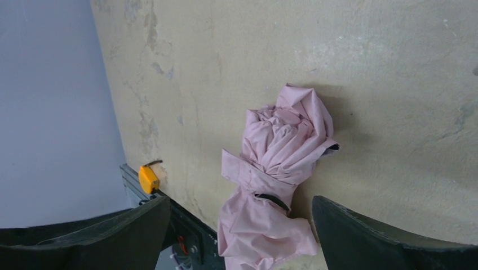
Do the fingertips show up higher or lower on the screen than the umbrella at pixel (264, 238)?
Higher

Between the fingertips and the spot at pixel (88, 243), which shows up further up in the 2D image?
The fingertips

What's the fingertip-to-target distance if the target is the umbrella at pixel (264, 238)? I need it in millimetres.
Around 80 mm

